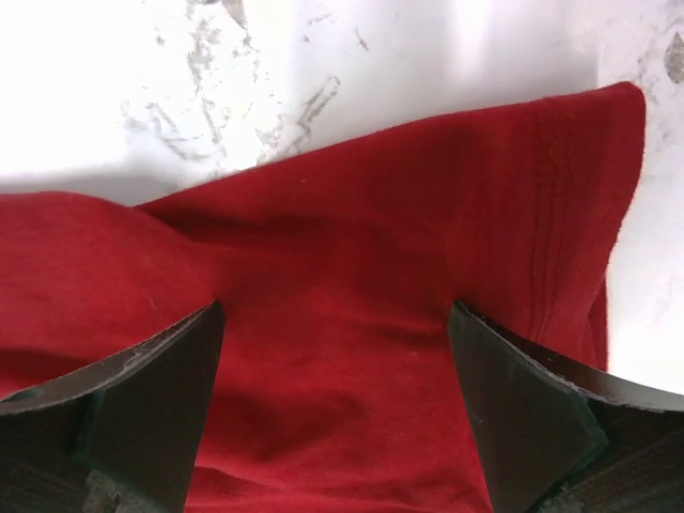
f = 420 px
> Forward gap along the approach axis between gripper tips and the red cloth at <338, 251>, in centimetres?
1.1
